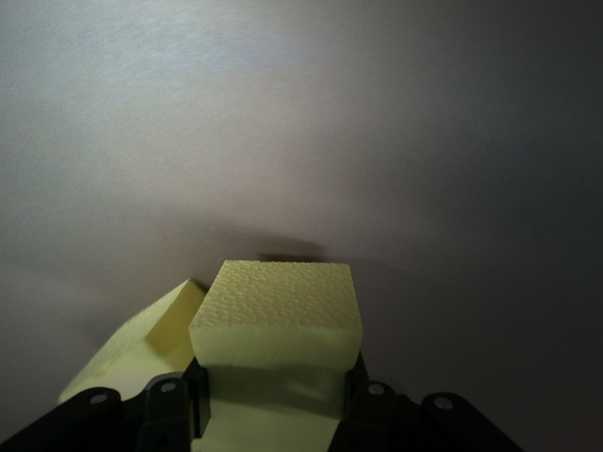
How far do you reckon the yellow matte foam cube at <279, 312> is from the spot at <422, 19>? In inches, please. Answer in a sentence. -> The actual distance between the yellow matte foam cube at <279, 312> and the spot at <422, 19> is close to 5.5 inches.
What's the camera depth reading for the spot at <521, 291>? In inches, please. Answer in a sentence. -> The z-distance from the camera to the spot at <521, 291> is 7.9 inches.
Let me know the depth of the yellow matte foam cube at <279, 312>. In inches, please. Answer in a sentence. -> The yellow matte foam cube at <279, 312> has a depth from the camera of 5.2 inches.
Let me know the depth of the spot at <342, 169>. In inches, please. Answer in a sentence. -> In this image, the depth of the spot at <342, 169> is roughly 7.2 inches.
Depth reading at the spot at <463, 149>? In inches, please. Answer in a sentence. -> The image puts the spot at <463, 149> at a depth of 6.9 inches.
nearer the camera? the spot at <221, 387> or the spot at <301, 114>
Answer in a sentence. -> Of the spot at <221, 387> and the spot at <301, 114>, the lower depth value goes to the spot at <221, 387>.
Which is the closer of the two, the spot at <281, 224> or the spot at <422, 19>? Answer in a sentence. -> Looking at the spot at <281, 224> and the spot at <422, 19>, the camera sits closer to the spot at <422, 19>.
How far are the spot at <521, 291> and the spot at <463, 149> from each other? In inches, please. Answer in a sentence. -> A string stretched from the spot at <521, 291> to the spot at <463, 149> would measure 3.5 inches.
